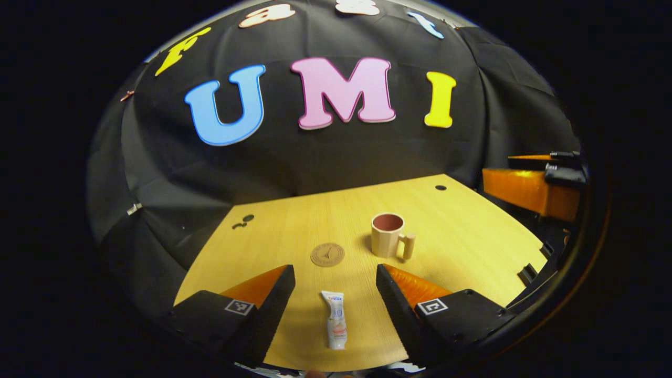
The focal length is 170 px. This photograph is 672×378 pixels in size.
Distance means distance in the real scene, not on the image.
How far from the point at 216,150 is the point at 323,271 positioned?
1.986ft

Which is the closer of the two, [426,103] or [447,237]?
[447,237]

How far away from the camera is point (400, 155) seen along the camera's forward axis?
2.121 feet

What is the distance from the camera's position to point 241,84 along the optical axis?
384mm

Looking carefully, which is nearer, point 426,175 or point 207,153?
point 207,153

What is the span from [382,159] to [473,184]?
620mm

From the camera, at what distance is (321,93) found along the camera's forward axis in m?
0.47

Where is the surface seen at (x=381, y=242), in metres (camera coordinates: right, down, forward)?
(0.102, 0.125, 0.350)

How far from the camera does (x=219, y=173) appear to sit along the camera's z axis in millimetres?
572

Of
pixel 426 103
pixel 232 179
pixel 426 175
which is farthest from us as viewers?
pixel 426 175

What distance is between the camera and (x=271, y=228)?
535mm

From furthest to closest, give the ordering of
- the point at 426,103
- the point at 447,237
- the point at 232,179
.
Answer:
1. the point at 232,179
2. the point at 426,103
3. the point at 447,237

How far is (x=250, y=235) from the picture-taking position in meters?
0.50

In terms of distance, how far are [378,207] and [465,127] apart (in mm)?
630

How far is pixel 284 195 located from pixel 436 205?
0.62 metres

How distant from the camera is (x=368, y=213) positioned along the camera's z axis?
0.55m

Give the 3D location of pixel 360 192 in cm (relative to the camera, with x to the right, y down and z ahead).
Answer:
(10.3, 0.0, 69.1)

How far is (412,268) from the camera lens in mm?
326

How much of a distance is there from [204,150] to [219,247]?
0.42m

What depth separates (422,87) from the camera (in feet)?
1.53

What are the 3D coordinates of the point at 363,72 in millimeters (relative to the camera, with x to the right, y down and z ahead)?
(94, -469, 428)

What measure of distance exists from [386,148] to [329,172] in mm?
251

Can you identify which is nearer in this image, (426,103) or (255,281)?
(255,281)
